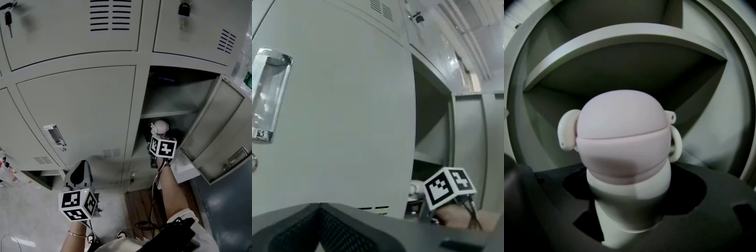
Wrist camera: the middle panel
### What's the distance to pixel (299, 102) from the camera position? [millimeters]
I'd estimate 130 mm.

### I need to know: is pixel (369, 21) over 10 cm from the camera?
yes

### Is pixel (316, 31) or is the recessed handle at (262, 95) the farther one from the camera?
The more distant is pixel (316, 31).

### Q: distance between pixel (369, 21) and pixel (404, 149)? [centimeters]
My estimate is 25.2 cm.

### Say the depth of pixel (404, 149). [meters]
Roughly 0.246 m.

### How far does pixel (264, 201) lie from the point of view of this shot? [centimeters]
8.9 cm.

